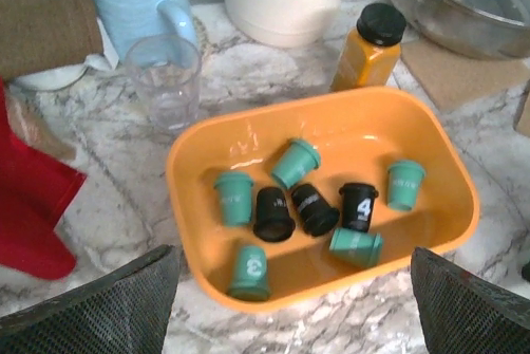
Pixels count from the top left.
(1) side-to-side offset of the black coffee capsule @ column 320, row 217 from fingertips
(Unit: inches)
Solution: Should be 1.0 in to the right.
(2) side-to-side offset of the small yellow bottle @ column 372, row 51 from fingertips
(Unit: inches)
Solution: Should be 2.9 in to the right.
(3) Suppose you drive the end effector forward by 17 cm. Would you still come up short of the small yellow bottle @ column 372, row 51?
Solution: yes
